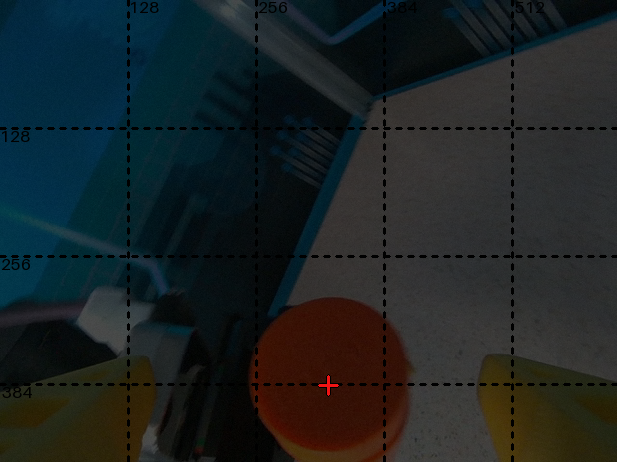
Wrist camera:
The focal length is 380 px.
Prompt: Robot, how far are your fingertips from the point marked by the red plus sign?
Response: 0.024 m

